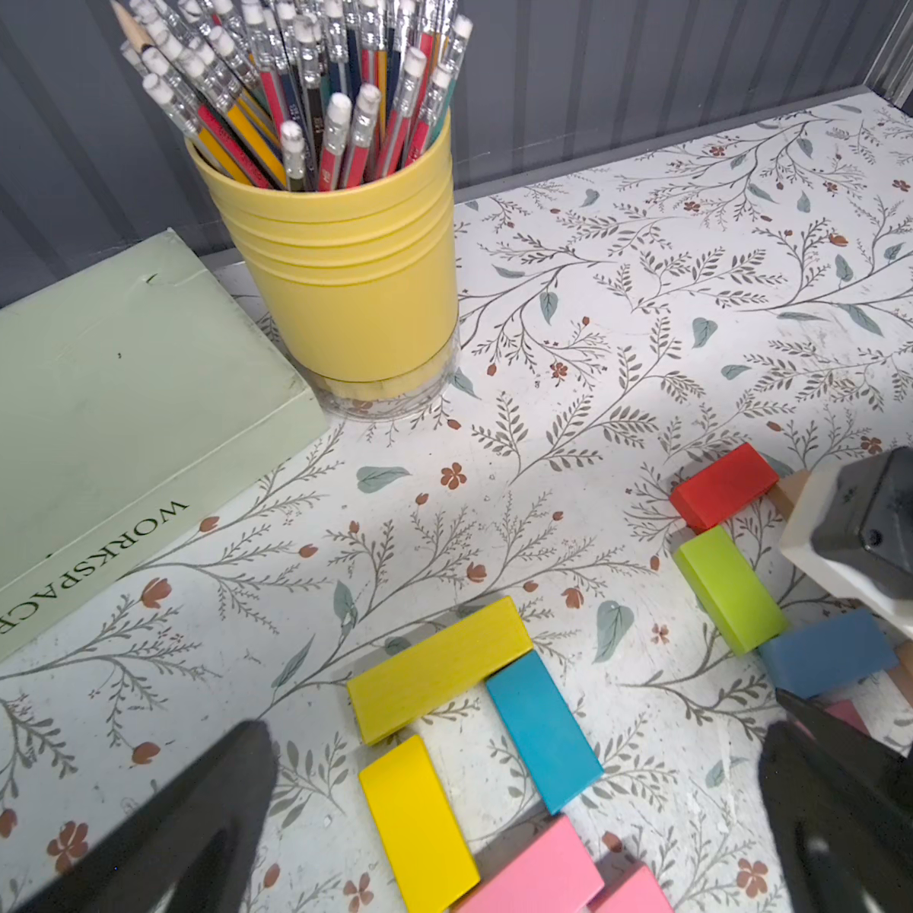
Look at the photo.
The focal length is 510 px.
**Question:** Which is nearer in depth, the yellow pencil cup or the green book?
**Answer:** yellow pencil cup

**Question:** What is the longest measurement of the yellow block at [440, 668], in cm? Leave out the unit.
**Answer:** 9.0

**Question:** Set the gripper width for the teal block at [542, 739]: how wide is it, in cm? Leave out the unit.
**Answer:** 3.0

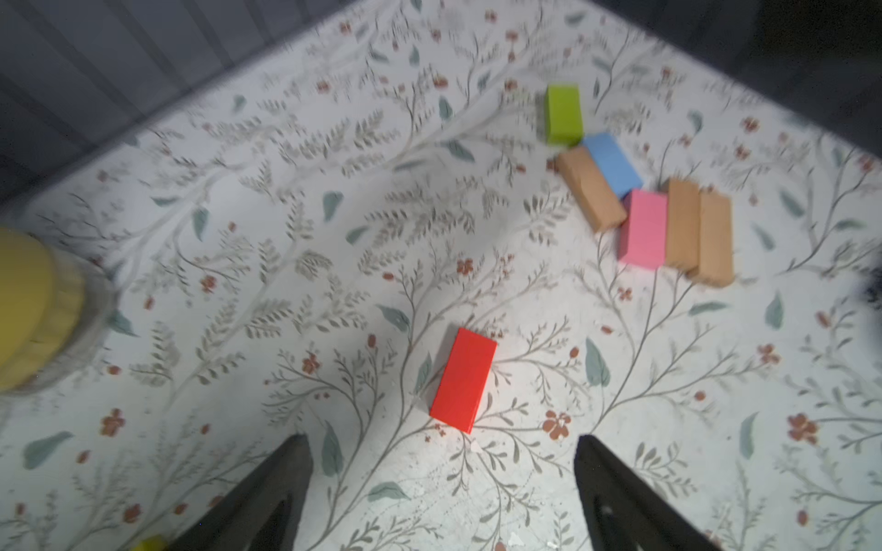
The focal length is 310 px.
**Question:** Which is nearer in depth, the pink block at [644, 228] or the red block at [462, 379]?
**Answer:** red block

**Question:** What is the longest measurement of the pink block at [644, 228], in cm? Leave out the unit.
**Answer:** 6.4

